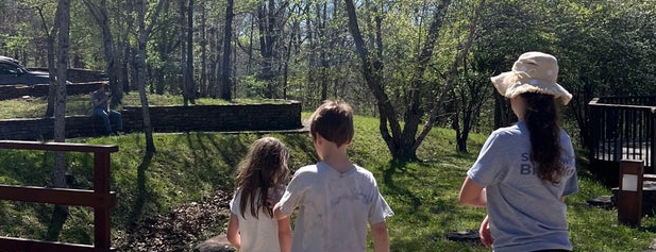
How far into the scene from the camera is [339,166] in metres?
3.82

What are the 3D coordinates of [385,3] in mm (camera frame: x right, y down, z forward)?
(1252, -2667, 17972)

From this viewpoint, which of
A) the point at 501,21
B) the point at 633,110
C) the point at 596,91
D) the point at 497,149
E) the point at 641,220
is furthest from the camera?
the point at 596,91

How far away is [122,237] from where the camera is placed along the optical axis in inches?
534

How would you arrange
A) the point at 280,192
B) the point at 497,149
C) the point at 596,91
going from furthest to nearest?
the point at 596,91
the point at 280,192
the point at 497,149

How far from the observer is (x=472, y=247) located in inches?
324

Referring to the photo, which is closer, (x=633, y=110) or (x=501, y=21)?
(x=633, y=110)

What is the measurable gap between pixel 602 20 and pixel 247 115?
32.4 ft

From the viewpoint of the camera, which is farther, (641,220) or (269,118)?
(269,118)

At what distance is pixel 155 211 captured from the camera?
49.2 ft

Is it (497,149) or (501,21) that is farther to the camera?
(501,21)

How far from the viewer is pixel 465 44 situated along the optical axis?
57.1ft

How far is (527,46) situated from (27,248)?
14525 mm

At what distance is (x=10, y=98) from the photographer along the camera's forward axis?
26316mm

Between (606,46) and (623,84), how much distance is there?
159cm

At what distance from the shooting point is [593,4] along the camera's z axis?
21.4 meters

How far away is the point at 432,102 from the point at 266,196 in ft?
58.0

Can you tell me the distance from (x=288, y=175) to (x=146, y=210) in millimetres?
10826

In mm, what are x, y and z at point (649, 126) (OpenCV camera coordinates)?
(4982, 0, 12788)

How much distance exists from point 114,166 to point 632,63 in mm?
13925

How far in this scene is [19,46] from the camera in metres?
31.5

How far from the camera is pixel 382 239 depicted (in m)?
3.93

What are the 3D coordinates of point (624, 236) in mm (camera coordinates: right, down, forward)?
(2859, 1066, 7941)
